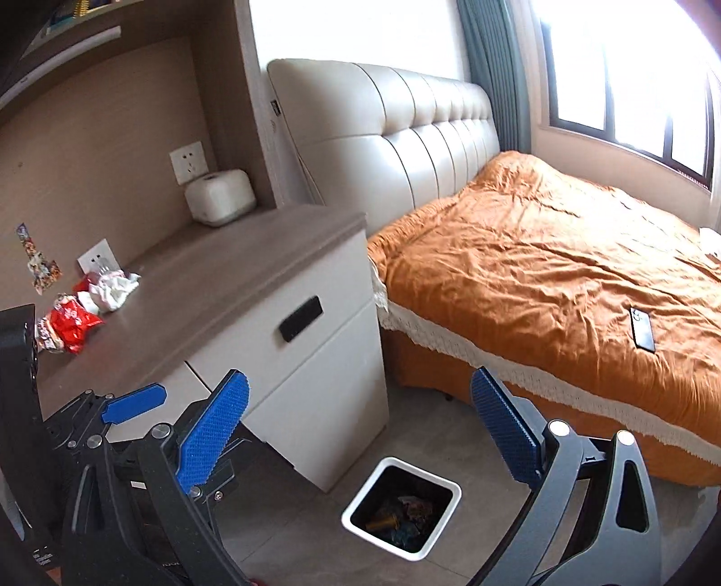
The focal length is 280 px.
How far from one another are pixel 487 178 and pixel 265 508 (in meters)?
1.764

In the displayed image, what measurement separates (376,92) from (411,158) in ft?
0.836

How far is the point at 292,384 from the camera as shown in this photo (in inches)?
16.47

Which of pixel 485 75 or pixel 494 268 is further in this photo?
pixel 485 75

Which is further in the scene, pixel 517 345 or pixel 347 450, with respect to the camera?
pixel 347 450

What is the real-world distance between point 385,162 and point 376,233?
0.720 ft

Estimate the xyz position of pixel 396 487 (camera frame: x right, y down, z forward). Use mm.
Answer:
(110, 572, 685)

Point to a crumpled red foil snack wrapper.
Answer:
[70, 327]

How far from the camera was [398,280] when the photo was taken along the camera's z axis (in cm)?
74.0

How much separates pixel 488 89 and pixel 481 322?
1.943 metres

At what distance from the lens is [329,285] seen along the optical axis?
16.39 inches

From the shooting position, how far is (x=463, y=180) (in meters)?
1.167

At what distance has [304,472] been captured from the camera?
53.5 centimetres

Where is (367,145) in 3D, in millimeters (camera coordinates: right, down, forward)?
(21, -423, 694)

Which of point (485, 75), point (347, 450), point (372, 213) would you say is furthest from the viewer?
point (485, 75)

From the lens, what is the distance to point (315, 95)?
56.4 cm

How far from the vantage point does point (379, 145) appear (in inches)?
28.68

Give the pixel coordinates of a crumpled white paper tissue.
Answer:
[115,289]

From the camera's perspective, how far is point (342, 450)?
654 millimetres
